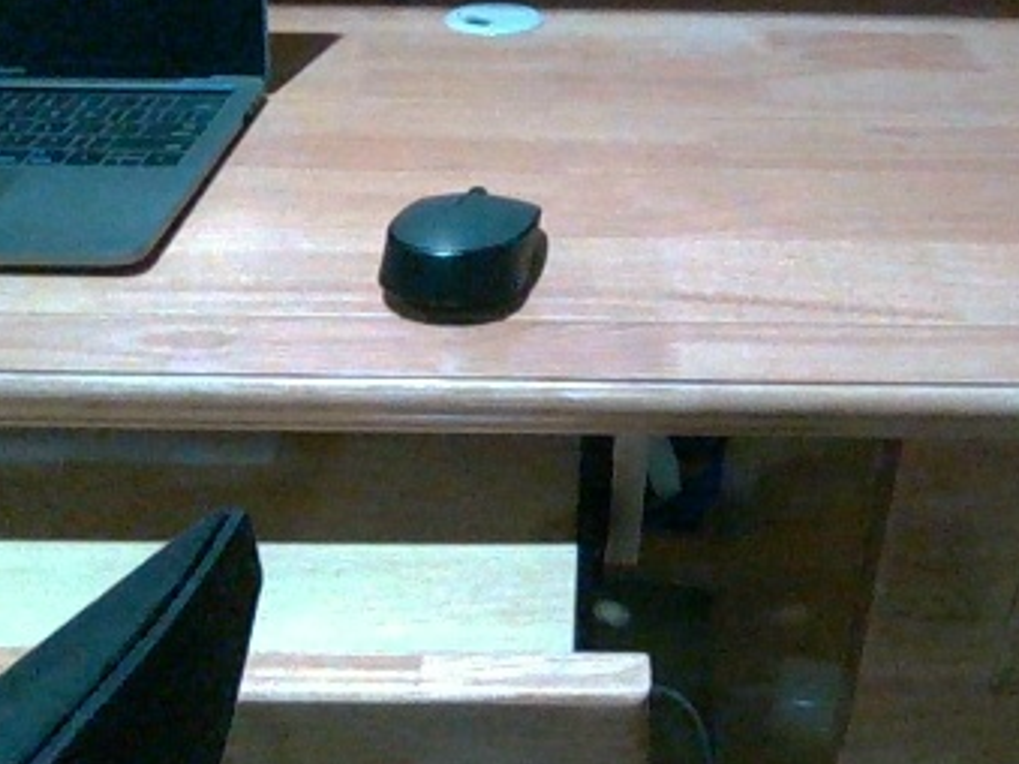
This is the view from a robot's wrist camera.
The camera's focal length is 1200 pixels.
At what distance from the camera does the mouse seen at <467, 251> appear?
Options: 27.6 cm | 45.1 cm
45.1 cm
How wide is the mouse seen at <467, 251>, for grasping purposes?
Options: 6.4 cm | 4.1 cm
6.4 cm
